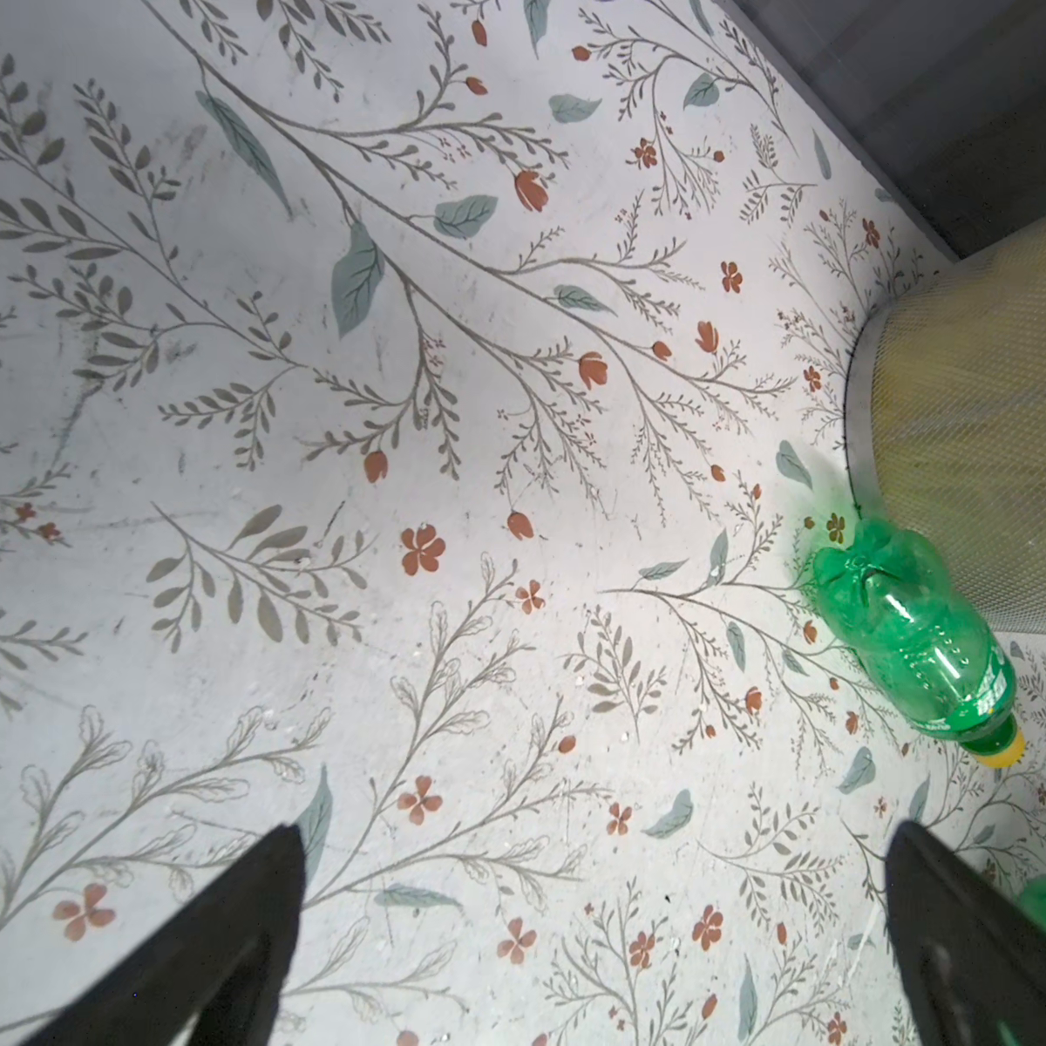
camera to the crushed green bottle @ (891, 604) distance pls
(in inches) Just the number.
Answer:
10.9
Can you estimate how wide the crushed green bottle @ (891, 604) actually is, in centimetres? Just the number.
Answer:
5.7
